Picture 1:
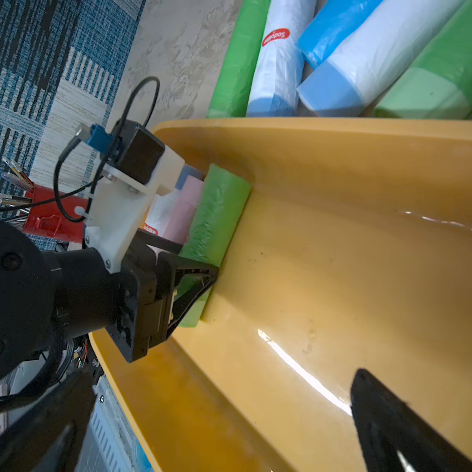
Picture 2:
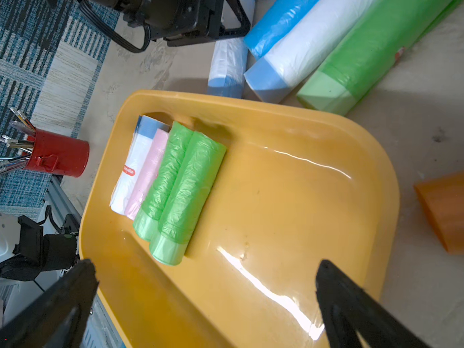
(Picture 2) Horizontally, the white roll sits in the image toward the right.
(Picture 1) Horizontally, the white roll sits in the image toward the right.
